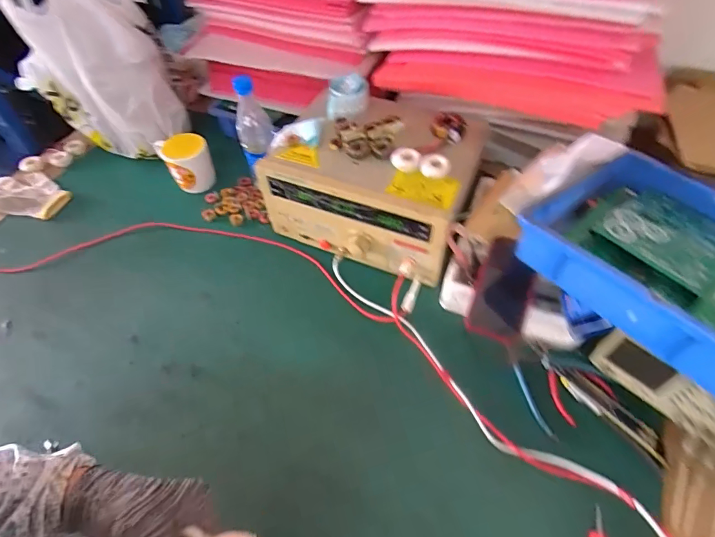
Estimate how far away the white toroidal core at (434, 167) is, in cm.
61.6
